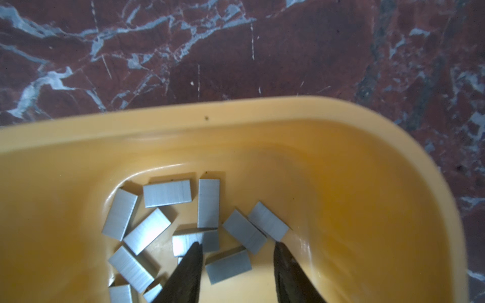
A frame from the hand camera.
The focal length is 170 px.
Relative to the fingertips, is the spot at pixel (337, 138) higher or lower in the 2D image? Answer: Higher
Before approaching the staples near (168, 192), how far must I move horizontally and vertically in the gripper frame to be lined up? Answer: Left: 3.9 cm, up: 2.2 cm
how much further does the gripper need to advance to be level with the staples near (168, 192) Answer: 2.0 cm
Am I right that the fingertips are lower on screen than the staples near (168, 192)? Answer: Yes
